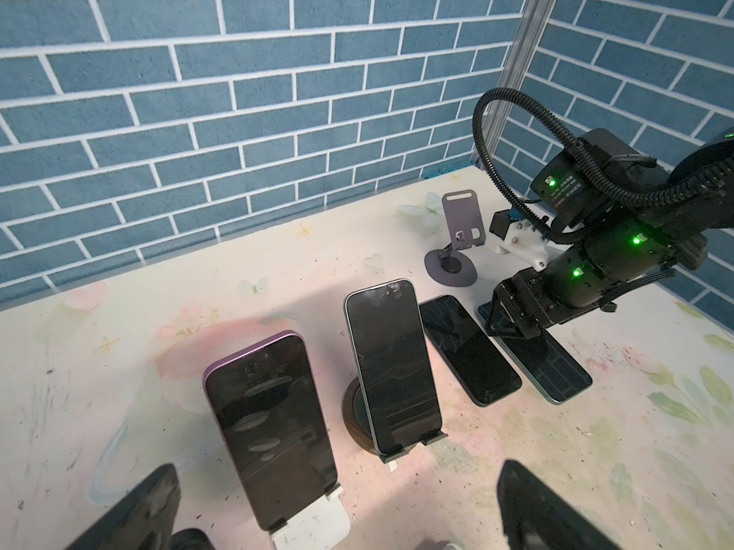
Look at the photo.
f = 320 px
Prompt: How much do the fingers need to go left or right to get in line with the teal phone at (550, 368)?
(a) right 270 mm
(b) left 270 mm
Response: a

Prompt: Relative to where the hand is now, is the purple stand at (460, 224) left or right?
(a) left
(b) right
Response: b

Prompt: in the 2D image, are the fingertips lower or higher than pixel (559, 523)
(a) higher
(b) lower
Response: a

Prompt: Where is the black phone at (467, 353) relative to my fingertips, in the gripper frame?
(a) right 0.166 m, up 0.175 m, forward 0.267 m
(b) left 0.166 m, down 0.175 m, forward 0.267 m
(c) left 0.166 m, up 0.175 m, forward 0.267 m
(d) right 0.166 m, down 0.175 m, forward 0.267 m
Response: d

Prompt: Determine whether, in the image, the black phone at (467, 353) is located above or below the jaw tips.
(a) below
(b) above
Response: b

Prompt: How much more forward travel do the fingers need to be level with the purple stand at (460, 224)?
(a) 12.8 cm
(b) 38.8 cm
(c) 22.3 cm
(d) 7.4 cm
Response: b

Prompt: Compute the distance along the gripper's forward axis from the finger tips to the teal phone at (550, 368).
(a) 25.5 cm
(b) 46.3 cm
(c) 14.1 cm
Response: a

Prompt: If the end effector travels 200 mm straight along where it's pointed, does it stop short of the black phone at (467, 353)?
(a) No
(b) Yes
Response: b

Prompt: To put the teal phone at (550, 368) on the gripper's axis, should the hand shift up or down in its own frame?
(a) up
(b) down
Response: b

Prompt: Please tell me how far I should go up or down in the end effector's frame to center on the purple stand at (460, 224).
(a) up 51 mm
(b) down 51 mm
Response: b

